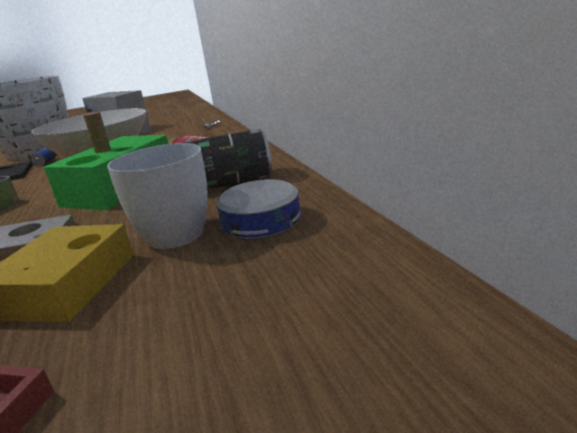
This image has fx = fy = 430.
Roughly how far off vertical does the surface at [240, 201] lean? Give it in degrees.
90 degrees
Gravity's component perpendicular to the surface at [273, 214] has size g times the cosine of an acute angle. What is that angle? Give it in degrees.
89 degrees
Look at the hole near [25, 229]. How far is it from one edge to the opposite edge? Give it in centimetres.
3.4 cm
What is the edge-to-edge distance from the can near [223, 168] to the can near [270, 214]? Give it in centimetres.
7.4 cm
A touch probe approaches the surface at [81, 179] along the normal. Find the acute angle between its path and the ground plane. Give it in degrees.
0 degrees
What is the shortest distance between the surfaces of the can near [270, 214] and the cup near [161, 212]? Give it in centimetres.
1.0 cm
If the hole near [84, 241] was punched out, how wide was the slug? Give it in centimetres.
2.9 cm
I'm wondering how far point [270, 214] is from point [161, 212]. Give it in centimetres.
10.2 cm
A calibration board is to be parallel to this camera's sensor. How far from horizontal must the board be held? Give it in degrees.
66 degrees
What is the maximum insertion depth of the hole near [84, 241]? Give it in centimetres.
0.8 cm
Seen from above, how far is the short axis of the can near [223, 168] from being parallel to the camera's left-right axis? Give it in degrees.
81 degrees
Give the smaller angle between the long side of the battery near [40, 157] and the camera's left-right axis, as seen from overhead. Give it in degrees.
88 degrees
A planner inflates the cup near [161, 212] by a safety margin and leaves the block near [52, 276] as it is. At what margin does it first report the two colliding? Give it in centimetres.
0.8 cm
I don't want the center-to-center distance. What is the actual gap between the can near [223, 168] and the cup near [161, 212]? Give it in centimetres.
6.2 cm
